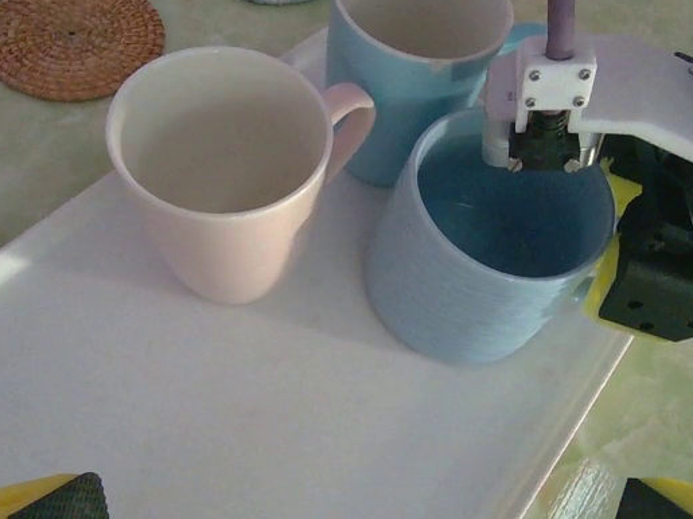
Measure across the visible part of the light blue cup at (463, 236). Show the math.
True size ≈ 8.7 cm
Opposite edges: (390, 200), (573, 291)
Apparent size = √((573 − 390)² + (291 − 200)²) = 204 px
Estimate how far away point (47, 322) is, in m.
0.256
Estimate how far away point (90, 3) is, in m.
0.344
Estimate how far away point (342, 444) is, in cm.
25.2
